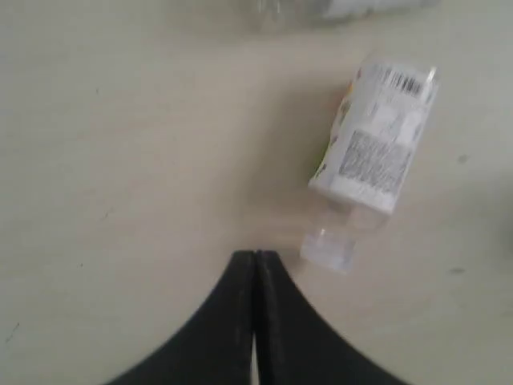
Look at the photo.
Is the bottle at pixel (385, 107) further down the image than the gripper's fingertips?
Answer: no
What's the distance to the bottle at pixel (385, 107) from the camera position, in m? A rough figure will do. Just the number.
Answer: 0.29
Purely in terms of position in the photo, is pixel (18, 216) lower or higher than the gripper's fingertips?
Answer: higher
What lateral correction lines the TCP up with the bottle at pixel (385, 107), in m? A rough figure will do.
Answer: 0.09 to the right
